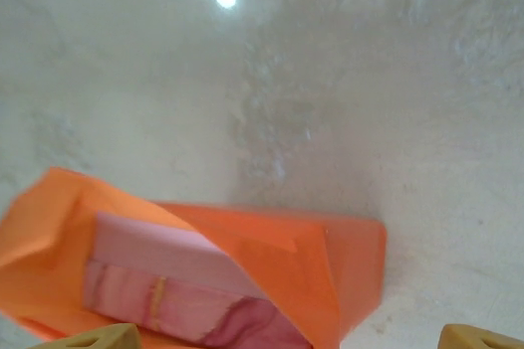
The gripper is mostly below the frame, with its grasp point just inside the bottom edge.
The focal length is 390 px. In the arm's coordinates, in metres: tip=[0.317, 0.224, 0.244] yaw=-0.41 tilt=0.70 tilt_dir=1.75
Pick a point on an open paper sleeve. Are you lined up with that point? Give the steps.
Open paper sleeve: pixel (314, 259)
Going straight down, the gripper lands at: (418, 271)
Gap right in the image ≈ -0.021 m
Gap up in the image ≈ 0.016 m
Image right, in the arm's axes = (cos(yaw), sin(yaw)) = (cos(-0.41), sin(-0.41)) = (0.917, -0.399)
Image up, in the arm's axes = (-sin(yaw), cos(yaw)) = (0.399, 0.917)
Move = gap right × image right + gap up × image up = -0.021 × (0.917, -0.399) + 0.016 × (0.399, 0.917) = (-0.013, 0.023) m
Target = tip + move = (0.317, 0.224) + (-0.013, 0.023) = (0.304, 0.247) m
Distance to move = √((-0.013)² + 0.023²) = 0.026 m
Lined up (within 0.02 m)? 0.026 ≥ 0.02, so no
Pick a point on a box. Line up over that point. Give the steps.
Box: pixel (184, 288)
Going straight down, the gripper lands at: (418, 271)
Gap right in the image ≈ -0.100 m
Gap up in the image ≈ -0.002 m
Image right, in the arm's axes = (cos(yaw), sin(yaw)) = (cos(-0.41), sin(-0.41)) = (0.917, -0.399)
Image up, in the arm's axes = (-sin(yaw), cos(yaw)) = (0.399, 0.917)
Move = gap right × image right + gap up × image up = -0.100 × (0.917, -0.399) + (-0.002) × (0.399, 0.917) = (-0.092, 0.038) m
Target = tip + move = (0.317, 0.224) + (-0.092, 0.038) = (0.225, 0.262) m
Distance to move = √((-0.092)² + 0.038²) = 0.100 m
Lined up already (within 0.02 m)? 0.100 ≥ 0.02, so no
